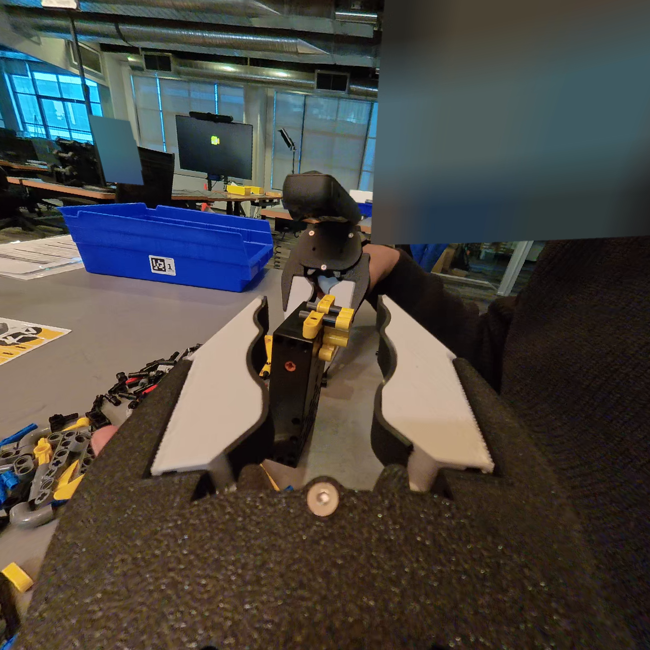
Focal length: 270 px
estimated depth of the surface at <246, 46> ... 4.2 metres
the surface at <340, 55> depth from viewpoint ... 4.1 metres
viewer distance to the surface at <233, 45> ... 4.2 metres
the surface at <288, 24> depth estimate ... 3.7 metres
